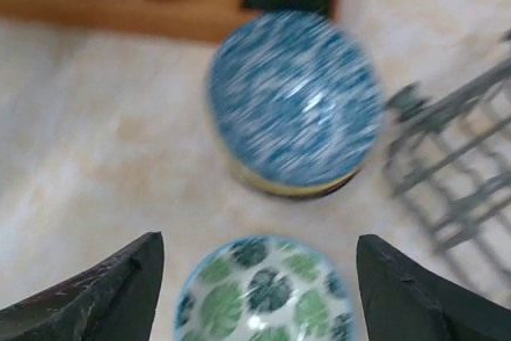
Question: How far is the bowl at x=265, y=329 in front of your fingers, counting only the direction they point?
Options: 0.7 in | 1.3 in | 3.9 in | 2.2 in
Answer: 2.2 in

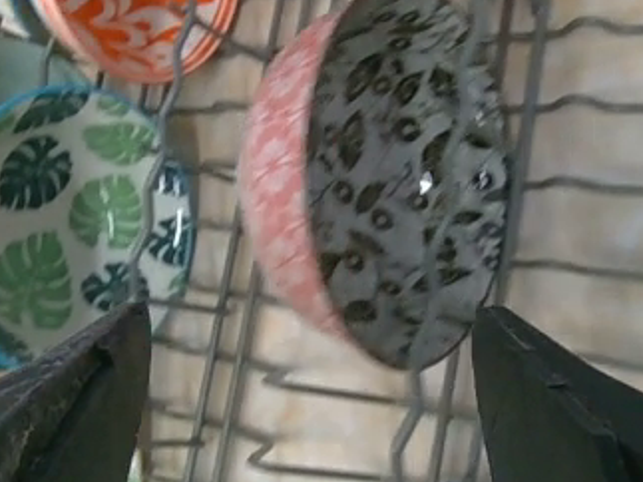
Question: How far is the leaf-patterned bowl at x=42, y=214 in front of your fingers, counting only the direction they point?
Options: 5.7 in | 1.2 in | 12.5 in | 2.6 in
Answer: 5.7 in

